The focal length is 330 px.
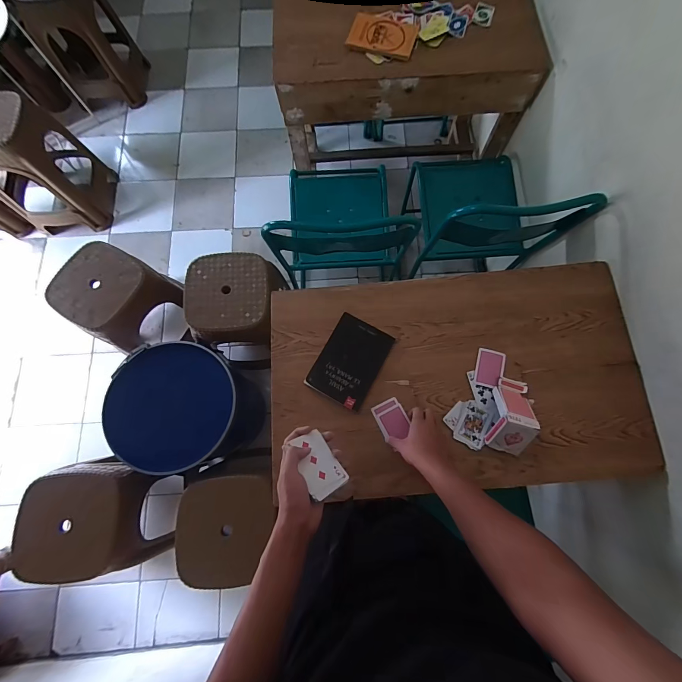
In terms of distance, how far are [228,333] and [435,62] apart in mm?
1009

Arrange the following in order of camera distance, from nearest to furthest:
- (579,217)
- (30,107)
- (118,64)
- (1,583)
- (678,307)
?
(678,307) < (579,217) < (1,583) < (30,107) < (118,64)

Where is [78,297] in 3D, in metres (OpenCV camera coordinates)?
(-0.818, -0.134, 1.063)

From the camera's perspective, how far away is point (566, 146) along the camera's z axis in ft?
2.861

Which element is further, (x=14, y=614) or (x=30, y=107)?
(x=30, y=107)

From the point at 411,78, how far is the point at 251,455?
1.414 m

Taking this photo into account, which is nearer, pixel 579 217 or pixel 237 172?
pixel 579 217

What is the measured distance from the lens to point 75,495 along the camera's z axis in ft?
2.992

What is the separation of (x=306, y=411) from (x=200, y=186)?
147.2 centimetres

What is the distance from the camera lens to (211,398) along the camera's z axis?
1163 millimetres

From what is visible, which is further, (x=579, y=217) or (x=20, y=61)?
(x=20, y=61)

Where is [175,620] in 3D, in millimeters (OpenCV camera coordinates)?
(-600, 1021, 1217)

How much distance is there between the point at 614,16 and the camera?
0.688 meters

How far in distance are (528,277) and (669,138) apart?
32.6 centimetres

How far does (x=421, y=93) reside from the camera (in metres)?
1.014

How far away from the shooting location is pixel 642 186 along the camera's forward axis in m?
0.664

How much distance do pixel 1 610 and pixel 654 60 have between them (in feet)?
7.459

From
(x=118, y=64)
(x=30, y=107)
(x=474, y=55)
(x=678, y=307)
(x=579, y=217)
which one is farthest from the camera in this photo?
(x=118, y=64)

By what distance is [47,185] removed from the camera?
1400 millimetres

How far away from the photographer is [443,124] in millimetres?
1584

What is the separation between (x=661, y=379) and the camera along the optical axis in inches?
26.36

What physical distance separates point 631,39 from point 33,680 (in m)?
2.311

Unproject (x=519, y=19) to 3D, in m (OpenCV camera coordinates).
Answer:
(0.522, -0.935, 0.961)
